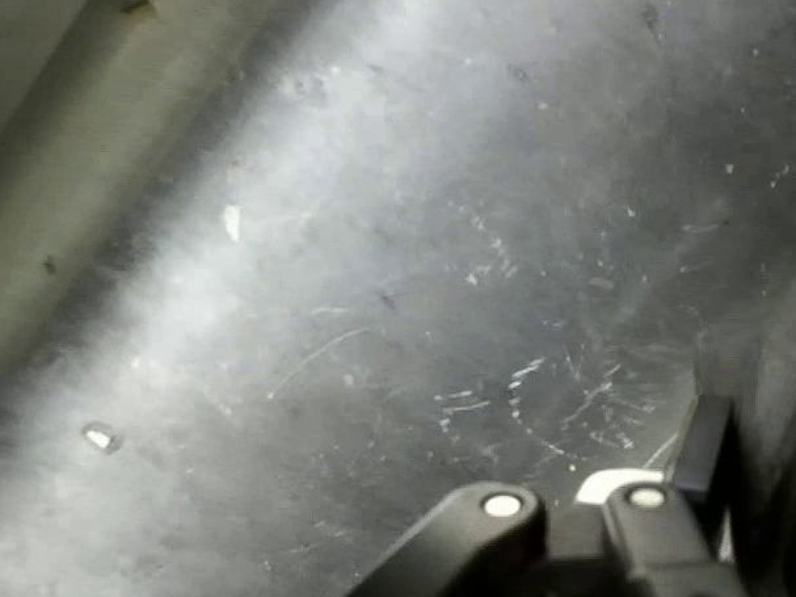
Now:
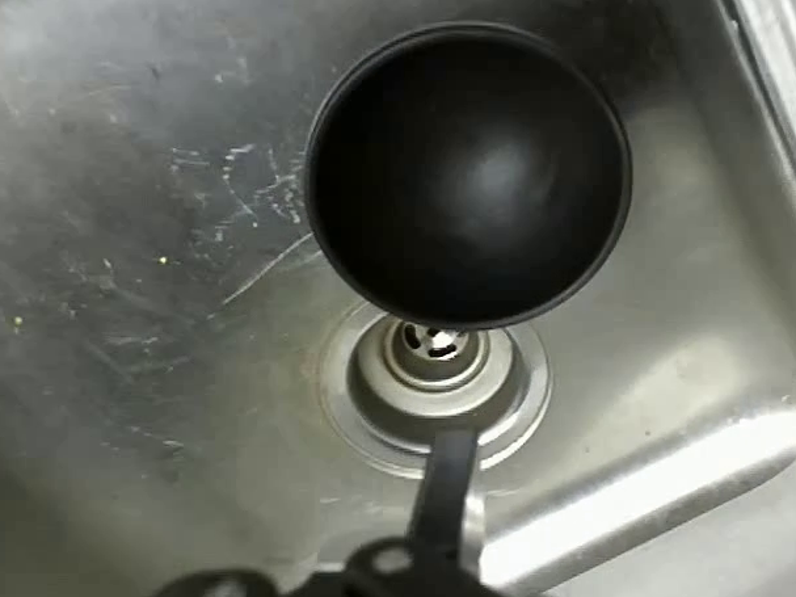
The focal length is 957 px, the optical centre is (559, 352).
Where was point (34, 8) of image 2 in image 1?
[212, 265]
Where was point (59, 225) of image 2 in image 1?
[318, 541]
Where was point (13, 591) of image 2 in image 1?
out of view
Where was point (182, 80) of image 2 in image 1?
[425, 298]
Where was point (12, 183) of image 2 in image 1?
[247, 504]
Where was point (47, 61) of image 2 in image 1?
[247, 330]
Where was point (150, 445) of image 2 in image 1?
out of view
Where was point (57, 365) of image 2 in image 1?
out of view
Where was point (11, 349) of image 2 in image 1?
out of view
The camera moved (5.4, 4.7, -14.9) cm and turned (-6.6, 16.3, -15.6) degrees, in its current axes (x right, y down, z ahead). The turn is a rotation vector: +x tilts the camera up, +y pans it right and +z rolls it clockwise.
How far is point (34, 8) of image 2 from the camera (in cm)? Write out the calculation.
Same point in image 1: (212, 265)
Lens distortion: small
Without the rotation = (212, 265) rotated by (6.6, -16.3, 15.6) degrees = (-90, -20)
Parallax in x = -90 - 34 = -124 px
Pixels from centre = -90 - 559 = -649 px
Depth = (focal length · move right - pixels from centre · move ahead) / parallax = (957 · 5.4 - (-649) · (-14.9)) / (-124) = (5167.8 - 9670.1) / (-124) = -4502.3 / (-124) = 36.3 cm
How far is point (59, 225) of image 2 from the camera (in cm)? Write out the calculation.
Same point in image 1: (318, 541)
Lens distortion: small
Without the rotation = (318, 541) rotated by (6.6, -16.3, 15.6) degrees = (-28, 327)
Parallax in y = 327 - 225 = 102 px
Pixels from centre = 327 - 352 = -25 px
Depth = (focal length · move down - pixels from centre · move ahead) / parallax = (957 · 4.7 - (-25) · (-14.9)) / 102 = (4497.9 - 372.5) / 102 = 4125.4 / 102 = 40.4 cm
